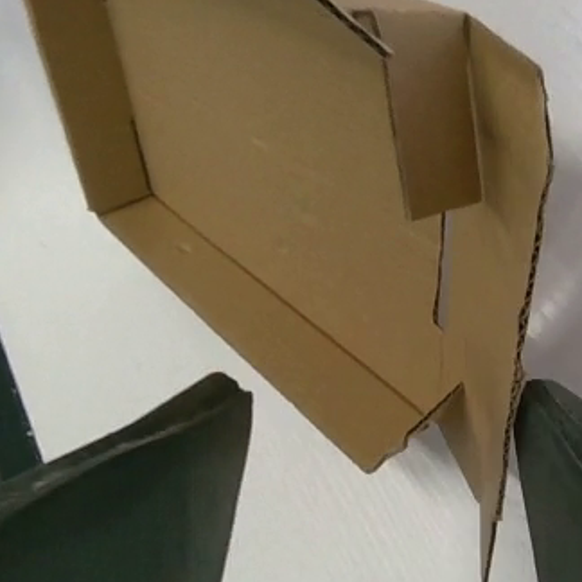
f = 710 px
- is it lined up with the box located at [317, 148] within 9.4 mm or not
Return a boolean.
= False
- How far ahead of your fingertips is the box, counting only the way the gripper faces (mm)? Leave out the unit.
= 87
